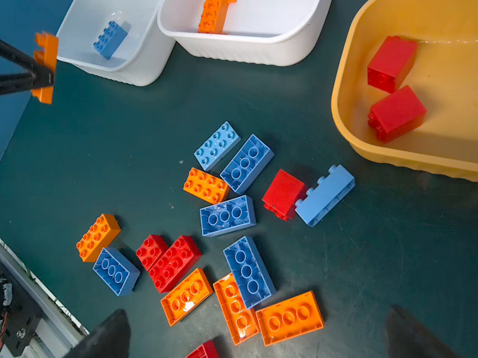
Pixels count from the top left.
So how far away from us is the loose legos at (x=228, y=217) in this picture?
310 mm
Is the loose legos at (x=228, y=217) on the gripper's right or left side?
left
